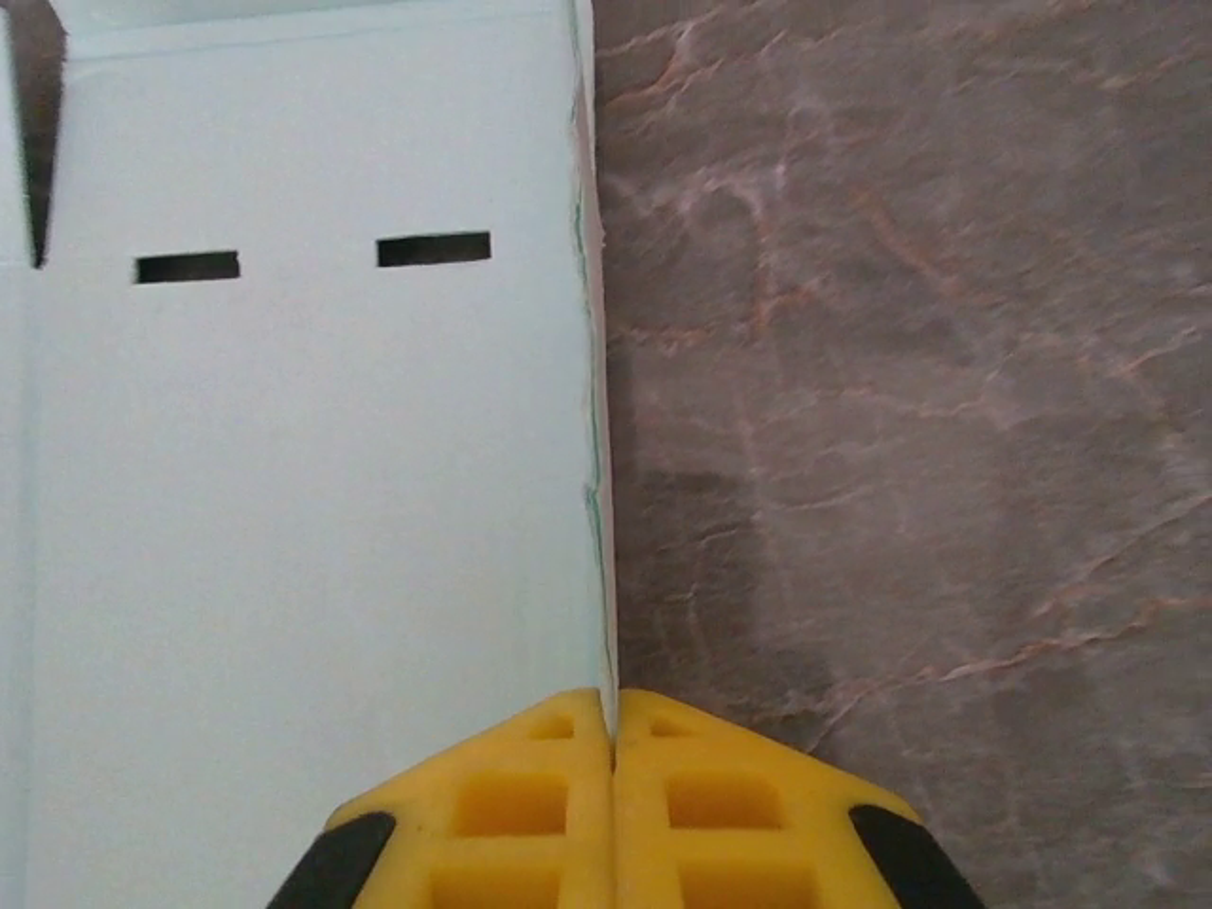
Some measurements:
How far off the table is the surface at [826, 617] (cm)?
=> 0.0 centimeters.
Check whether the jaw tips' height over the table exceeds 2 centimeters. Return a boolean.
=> True.
